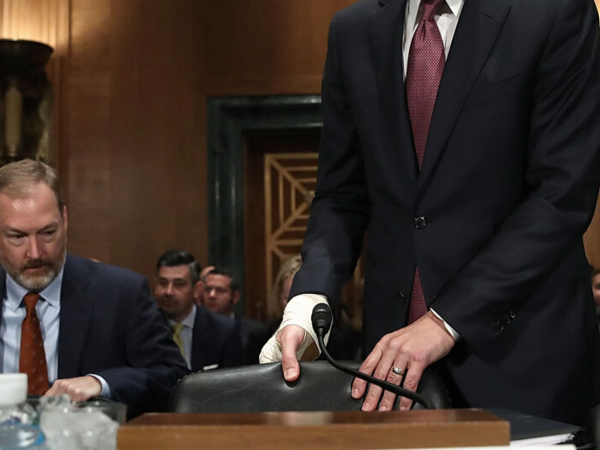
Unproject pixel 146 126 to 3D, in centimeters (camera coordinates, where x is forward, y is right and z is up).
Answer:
(708, -99, 64)

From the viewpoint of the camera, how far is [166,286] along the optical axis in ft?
17.7

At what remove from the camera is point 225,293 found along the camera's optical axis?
6.00 m

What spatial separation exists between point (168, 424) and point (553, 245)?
765mm

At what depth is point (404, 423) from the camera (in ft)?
2.82

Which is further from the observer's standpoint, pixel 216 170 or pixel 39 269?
pixel 216 170

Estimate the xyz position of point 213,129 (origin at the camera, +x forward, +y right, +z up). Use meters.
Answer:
(7.04, -0.56, 0.61)

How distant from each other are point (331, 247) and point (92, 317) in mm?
1142

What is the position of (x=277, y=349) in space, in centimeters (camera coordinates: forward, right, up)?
(156, -3, -18)

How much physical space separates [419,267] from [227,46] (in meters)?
5.69

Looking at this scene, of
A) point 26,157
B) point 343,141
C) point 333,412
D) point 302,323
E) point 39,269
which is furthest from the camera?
point 26,157

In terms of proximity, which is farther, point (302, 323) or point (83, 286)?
point (83, 286)

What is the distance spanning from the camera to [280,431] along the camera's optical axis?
84 cm

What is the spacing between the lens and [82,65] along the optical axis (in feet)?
23.3

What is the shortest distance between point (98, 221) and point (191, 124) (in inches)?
33.8

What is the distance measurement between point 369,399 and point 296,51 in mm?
5815

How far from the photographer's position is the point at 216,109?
23.1 feet

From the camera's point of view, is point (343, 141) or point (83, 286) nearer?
point (343, 141)

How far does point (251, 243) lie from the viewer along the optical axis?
7266mm

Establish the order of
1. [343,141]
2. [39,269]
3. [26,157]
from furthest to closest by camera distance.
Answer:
1. [26,157]
2. [39,269]
3. [343,141]

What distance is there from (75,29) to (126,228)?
4.42 ft

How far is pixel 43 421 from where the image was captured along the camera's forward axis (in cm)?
99

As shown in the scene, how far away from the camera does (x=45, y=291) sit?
266 centimetres
